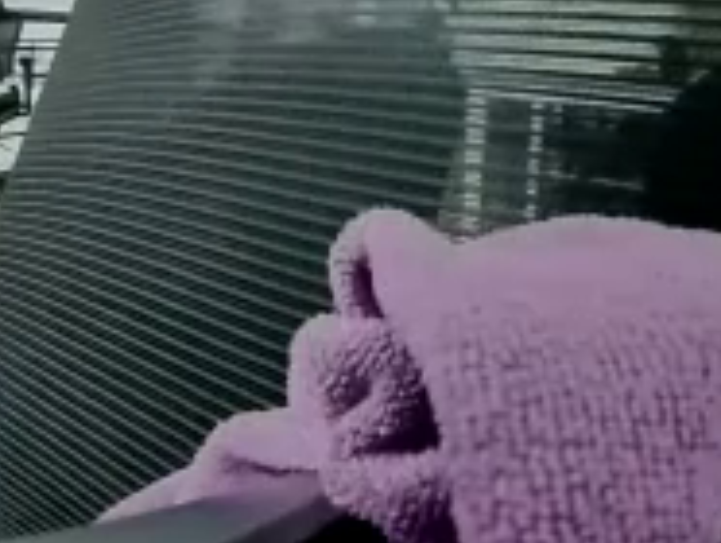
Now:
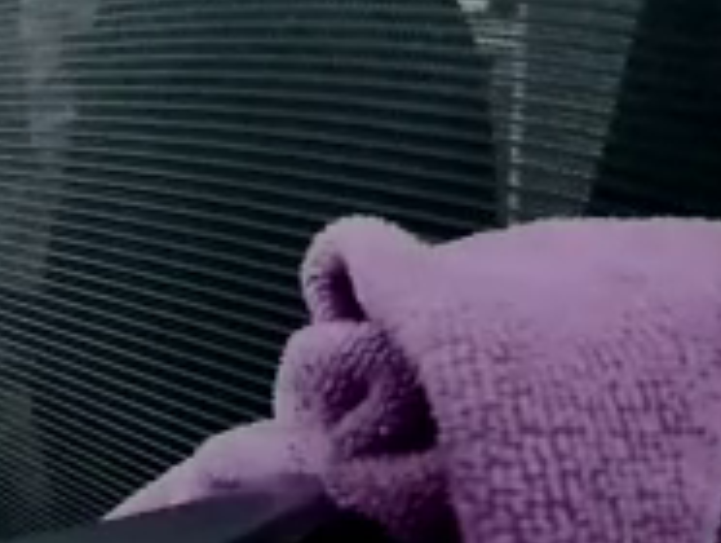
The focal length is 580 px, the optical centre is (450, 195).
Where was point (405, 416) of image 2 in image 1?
on the gripper
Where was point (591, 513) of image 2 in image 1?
on the gripper
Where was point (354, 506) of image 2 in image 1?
on the gripper
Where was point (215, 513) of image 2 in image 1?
on the gripper
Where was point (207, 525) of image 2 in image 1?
on the gripper
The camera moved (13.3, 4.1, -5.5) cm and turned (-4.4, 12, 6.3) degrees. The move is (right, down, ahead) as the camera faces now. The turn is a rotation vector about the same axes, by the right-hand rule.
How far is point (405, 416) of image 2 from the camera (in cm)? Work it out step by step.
Match in image 1: it moves with the camera, so can't triangulate
Depth by eye ≈ 8.0 cm
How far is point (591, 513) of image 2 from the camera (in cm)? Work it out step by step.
Match in image 1: it moves with the camera, so can't triangulate
Depth by eye ≈ 6.0 cm
